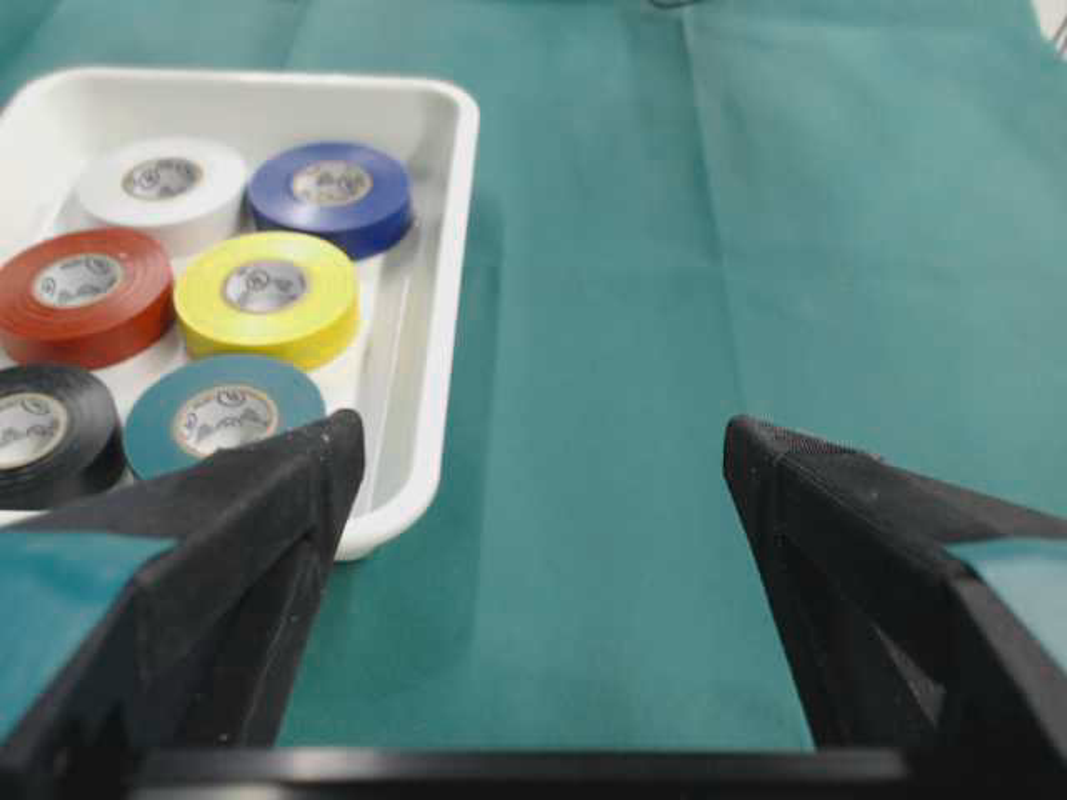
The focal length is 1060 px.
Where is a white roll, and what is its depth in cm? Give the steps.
Position in the image: (175, 187)
Endpoints: (79, 180), (240, 205)
Apparent size = sqrt((240 - 79)^2 + (205 - 180)^2) = 163 px
Actual size: about 7.9 cm
Depth = focal length * actual size / apparent size = 1060 * 7.9 / 163 = 51.4 cm
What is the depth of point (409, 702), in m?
0.331
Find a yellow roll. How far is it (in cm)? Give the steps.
Position in the image: (275, 295)
Endpoints: (175, 286), (357, 308)
Apparent size = sqrt((357 - 175)^2 + (308 - 286)^2) = 183 px
Actual size: about 7.6 cm
Depth = focal length * actual size / apparent size = 1060 * 7.6 / 183 = 44.0 cm
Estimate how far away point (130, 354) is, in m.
0.437
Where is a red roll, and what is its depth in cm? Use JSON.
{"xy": [87, 300], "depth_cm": 43.7}
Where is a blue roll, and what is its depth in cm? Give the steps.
Position in the image: (342, 192)
Endpoints: (256, 170), (411, 218)
Apparent size = sqrt((411 - 256)^2 + (218 - 170)^2) = 162 px
Actual size: about 7.8 cm
Depth = focal length * actual size / apparent size = 1060 * 7.8 / 162 = 51.0 cm
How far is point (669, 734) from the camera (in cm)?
32.6
